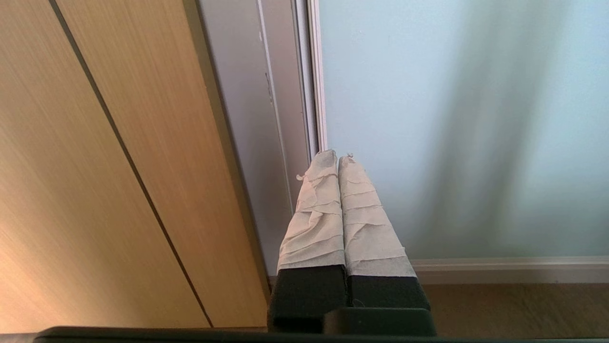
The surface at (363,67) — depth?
The surface at (363,67) sits about 20.5 inches away.
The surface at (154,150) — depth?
The surface at (154,150) sits about 17.0 inches away.
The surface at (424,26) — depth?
The surface at (424,26) sits about 18.9 inches away.
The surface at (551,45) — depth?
The surface at (551,45) sits about 19.3 inches away.
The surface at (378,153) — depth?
The surface at (378,153) sits about 24.0 inches away.
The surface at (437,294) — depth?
The surface at (437,294) sits about 30.7 inches away.
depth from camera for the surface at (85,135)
About 16.2 inches.
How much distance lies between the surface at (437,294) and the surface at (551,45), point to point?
Roughly 23.1 inches.
